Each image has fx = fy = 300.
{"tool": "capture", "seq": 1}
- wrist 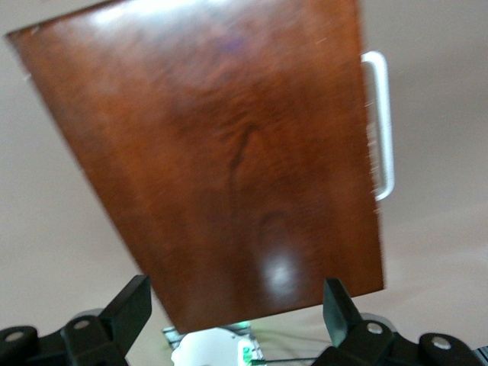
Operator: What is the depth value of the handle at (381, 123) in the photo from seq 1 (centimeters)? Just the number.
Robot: 46.5
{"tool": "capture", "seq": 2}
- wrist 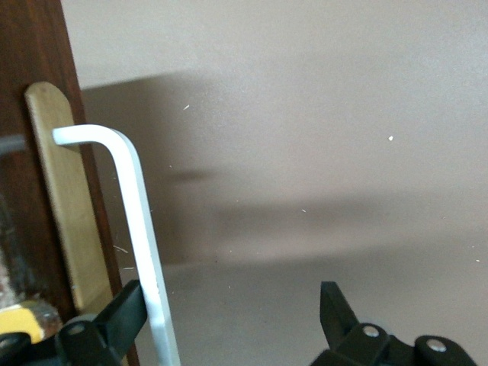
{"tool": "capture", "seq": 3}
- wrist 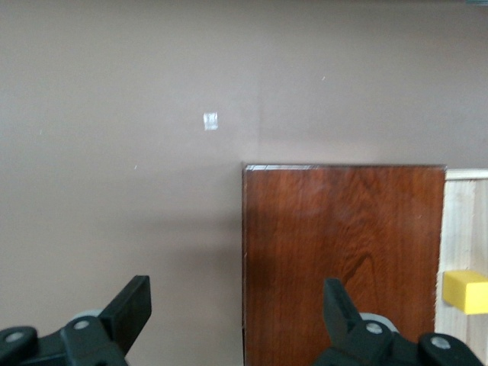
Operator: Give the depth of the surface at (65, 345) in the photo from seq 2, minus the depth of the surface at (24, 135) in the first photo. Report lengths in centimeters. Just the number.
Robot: -35.9
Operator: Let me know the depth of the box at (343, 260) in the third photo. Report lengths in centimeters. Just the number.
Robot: 38.0
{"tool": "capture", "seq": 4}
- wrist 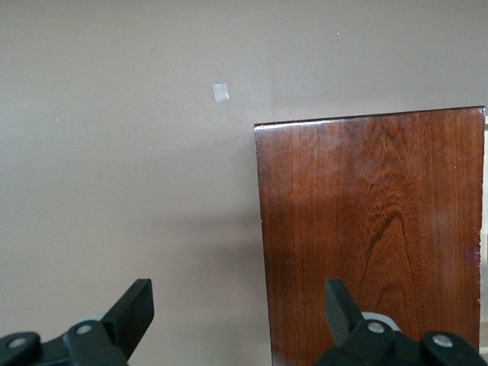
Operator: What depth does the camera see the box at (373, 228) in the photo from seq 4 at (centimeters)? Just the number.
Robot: 34.7
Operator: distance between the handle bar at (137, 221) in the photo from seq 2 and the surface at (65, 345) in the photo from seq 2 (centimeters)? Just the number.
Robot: 5.3
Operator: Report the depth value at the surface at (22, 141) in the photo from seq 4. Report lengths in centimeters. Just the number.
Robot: 56.5
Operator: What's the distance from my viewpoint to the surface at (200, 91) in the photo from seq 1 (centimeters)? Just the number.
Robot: 23.7
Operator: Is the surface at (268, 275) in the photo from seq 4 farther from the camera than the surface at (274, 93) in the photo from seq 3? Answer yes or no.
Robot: no
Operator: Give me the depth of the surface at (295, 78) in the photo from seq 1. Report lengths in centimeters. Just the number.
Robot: 23.4
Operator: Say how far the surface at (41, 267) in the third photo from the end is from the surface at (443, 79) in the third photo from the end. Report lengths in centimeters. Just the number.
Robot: 32.1
